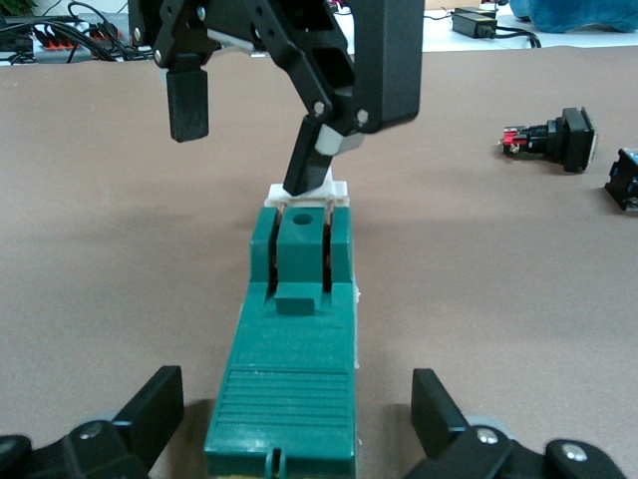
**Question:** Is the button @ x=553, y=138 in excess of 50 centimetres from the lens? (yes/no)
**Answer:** no

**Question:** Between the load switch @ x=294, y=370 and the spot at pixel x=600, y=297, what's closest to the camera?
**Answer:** The load switch @ x=294, y=370, by the look of it.

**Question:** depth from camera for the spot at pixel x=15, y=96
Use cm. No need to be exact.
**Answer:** I'd estimate 49 centimetres.

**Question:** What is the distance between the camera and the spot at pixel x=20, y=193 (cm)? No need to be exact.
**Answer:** 29 centimetres.

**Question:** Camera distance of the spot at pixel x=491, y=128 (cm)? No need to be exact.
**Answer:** About 37 centimetres from the camera.

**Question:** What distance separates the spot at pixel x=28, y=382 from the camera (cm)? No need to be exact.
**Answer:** Depth: 16 centimetres.

